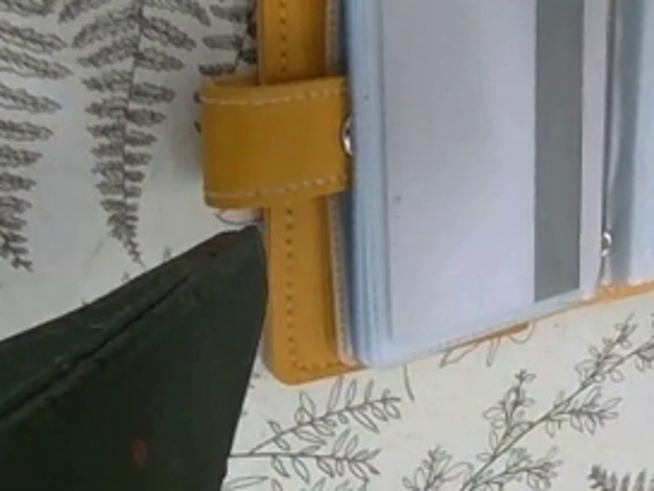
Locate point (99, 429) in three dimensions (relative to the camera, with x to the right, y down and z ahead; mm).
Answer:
(-20, 17, 105)

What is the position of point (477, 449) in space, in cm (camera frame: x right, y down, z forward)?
(3.5, 4.7, 24.2)

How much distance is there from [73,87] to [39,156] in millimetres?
13

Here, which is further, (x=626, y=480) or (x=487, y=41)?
(x=626, y=480)

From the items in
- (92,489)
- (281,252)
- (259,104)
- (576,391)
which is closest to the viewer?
(92,489)

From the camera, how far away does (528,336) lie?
0.239 m

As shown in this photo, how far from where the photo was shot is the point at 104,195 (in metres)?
0.189

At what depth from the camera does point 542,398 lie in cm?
24.6

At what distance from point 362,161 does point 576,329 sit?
0.272 feet

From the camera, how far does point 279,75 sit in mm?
189

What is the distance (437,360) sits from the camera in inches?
9.04

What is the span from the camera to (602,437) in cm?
25.9

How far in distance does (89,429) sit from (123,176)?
0.093m

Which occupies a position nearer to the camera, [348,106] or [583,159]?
[348,106]

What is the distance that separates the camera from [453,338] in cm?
21.3

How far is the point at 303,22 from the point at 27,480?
11.3 centimetres

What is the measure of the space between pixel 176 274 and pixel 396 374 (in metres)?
0.106

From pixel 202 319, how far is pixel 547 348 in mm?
131

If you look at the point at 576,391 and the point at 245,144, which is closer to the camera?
the point at 245,144

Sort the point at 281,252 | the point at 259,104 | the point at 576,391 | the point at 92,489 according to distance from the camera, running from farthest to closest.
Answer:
the point at 576,391 → the point at 281,252 → the point at 259,104 → the point at 92,489

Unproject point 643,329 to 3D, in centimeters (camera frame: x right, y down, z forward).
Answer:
(7.9, 2.2, 25.4)

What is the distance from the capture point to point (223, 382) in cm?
13.9

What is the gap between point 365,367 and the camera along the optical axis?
211mm
